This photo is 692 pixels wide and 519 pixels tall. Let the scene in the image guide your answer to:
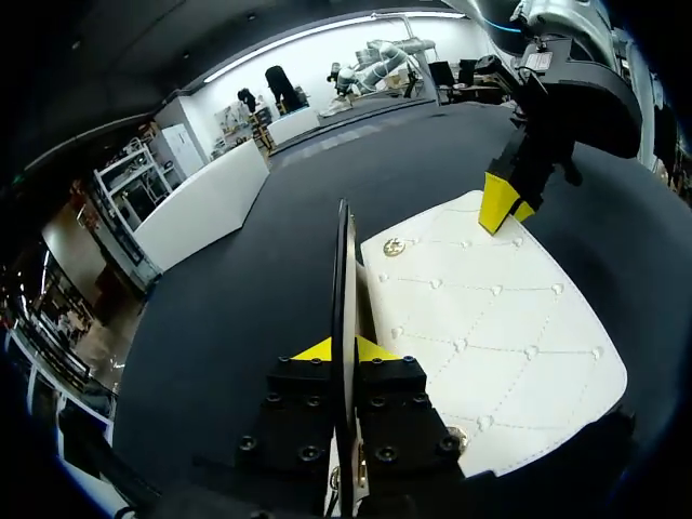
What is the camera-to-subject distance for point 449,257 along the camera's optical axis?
0.521 feet

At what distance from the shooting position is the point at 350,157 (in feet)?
1.86

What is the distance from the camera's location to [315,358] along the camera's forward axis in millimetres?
92

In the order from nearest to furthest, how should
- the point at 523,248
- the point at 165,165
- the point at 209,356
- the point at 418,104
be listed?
the point at 523,248
the point at 209,356
the point at 418,104
the point at 165,165

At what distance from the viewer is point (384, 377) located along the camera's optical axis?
7.4 centimetres

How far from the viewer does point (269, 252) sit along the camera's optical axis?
13.70 inches

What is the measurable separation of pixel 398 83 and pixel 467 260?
525.5cm

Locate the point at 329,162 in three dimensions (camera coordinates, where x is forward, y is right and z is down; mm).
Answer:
(597, -45, -265)

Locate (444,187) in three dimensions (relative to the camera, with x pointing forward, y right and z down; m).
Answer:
(0.316, 0.152, -0.108)

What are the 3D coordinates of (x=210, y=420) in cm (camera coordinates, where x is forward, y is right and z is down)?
(16.2, -14.1, 16.9)

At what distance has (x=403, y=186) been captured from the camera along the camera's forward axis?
1.168 feet

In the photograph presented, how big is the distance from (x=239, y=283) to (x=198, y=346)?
11.5 cm

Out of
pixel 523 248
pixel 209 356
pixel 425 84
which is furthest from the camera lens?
pixel 425 84

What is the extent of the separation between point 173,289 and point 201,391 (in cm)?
31.4

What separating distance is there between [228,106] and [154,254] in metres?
5.86

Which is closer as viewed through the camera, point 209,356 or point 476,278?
point 476,278

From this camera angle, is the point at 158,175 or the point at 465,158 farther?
the point at 158,175

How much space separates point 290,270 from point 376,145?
0.47 m

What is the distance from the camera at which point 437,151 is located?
426 millimetres

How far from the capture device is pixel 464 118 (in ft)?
1.92

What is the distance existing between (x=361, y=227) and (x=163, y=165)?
203.93 inches

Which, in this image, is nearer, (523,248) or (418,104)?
(523,248)

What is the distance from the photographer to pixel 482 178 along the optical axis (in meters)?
0.30
